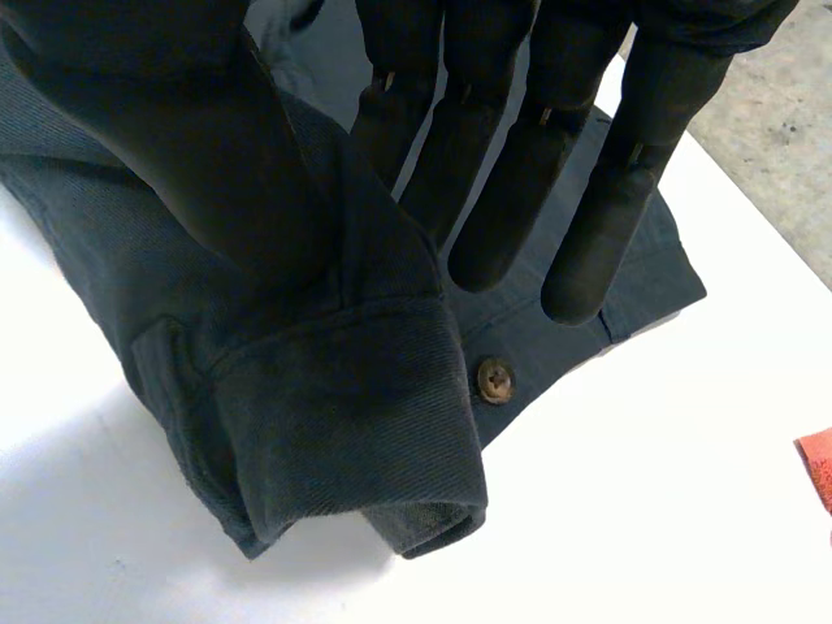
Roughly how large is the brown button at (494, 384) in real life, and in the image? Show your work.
True size ≈ 2.0 cm
Opposite edges: (494, 359), (494, 403)
Size in the image = 403 - 359 = 44 px
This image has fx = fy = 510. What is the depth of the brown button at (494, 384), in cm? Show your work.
Depth = focal length * true size / size in the image = 510 * 2.0 / 44 = 23.2 cm
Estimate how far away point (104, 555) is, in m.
0.131
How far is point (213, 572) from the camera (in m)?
0.139
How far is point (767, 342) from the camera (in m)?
0.392
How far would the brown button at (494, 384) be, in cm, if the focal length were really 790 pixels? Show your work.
Depth = focal length * true size / size in the image = 790 * 2.0 / 44 = 35.9 cm
